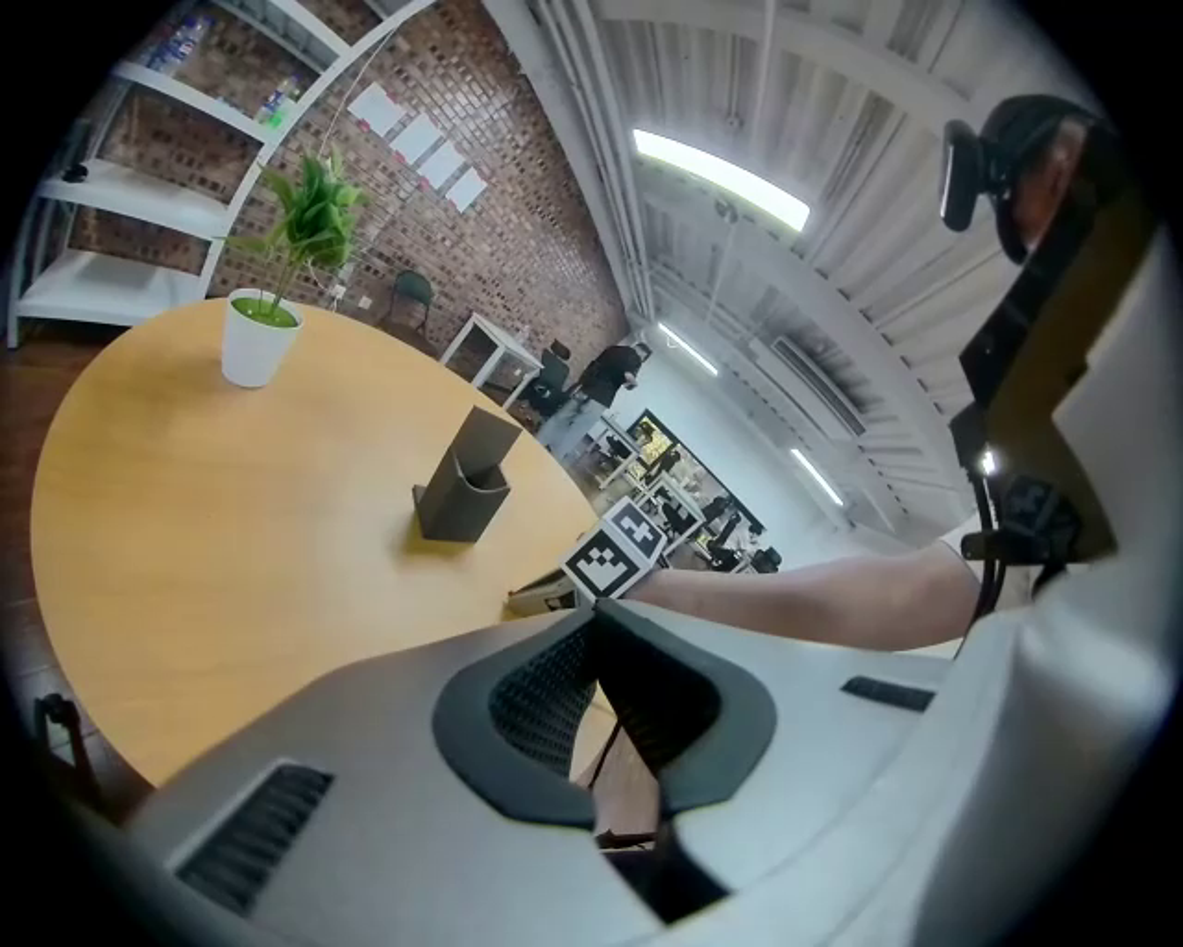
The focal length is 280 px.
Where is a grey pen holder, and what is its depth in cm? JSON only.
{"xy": [463, 483], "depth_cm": 27.9}
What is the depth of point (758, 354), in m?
2.558
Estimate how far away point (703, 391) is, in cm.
400.4
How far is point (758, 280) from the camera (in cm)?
202.9
